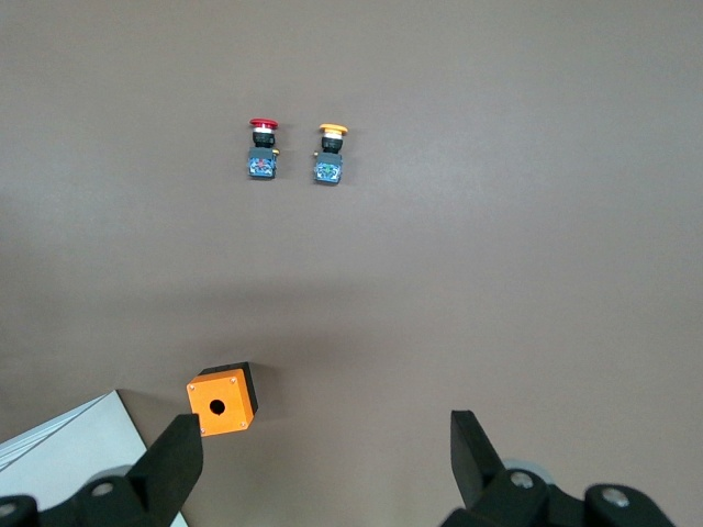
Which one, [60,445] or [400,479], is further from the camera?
[400,479]

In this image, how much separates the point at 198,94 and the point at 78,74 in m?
0.17

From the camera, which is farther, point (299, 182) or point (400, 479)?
point (400, 479)

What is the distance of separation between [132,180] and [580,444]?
2.567 feet

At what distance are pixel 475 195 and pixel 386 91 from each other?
19.4 centimetres

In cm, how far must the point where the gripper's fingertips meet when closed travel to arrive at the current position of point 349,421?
52.1

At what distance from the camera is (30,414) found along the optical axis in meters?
0.66

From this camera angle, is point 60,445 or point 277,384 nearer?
point 60,445

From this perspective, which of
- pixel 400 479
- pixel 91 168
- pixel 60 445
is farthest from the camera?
pixel 400 479

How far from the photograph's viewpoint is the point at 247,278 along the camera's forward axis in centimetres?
62.8

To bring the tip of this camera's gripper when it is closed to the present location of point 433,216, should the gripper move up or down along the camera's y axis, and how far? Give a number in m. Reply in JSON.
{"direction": "up", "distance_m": 0.130}

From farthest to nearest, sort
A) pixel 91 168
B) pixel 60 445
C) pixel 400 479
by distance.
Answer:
pixel 400 479 → pixel 91 168 → pixel 60 445

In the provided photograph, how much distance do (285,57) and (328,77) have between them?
6.7 centimetres

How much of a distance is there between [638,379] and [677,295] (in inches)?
5.38

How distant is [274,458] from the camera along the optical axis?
2.171 feet

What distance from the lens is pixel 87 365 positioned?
646 millimetres

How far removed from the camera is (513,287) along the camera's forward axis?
62.4 centimetres

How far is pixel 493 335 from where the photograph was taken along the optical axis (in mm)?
633

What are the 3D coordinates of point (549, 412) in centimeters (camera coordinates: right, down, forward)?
(29.9, 22.5, 64.6)

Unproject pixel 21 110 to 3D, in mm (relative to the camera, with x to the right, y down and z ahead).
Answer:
(-476, -222, 603)

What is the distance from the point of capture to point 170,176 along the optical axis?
2.007 ft

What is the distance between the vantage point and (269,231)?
0.62 meters

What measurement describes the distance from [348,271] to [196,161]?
0.27 metres

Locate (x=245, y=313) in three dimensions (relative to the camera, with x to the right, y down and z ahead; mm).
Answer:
(-162, 72, 634)

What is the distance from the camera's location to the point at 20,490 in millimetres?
432

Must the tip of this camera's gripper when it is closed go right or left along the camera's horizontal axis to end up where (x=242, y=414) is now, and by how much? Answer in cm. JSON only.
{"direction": "left", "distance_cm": 14.3}

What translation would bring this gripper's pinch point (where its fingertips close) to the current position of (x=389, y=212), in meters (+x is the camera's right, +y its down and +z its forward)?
(0.062, -0.136, 0.450)
